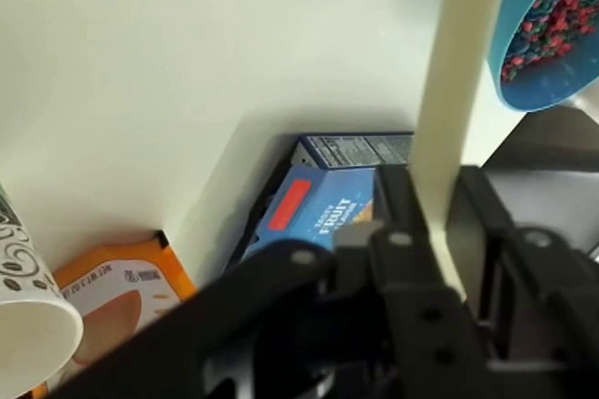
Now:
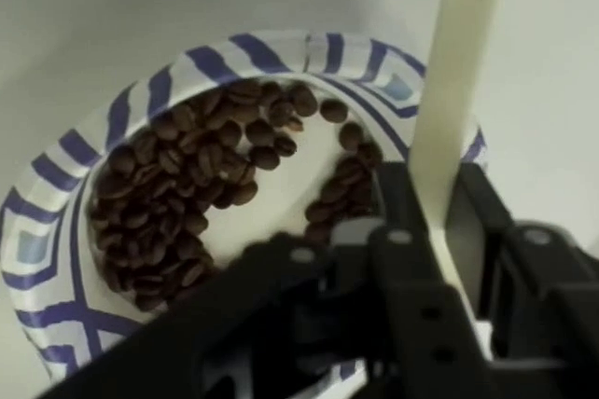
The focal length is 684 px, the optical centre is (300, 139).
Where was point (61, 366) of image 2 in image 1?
out of view
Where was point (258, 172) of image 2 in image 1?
out of view
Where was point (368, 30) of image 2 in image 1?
out of view
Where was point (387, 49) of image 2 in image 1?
out of view
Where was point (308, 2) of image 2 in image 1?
out of view
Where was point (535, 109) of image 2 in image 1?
out of view
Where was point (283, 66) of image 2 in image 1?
out of view
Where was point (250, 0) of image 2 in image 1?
out of view
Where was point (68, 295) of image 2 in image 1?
out of view
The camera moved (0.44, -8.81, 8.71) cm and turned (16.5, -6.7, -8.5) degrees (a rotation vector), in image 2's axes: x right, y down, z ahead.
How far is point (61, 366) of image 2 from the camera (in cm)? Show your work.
Same point in image 1: out of view, so can't triangulate
Estimated depth ~ 19.6 cm
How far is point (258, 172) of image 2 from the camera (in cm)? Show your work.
Same point in image 1: out of view, so can't triangulate
Estimated depth ~ 22.6 cm
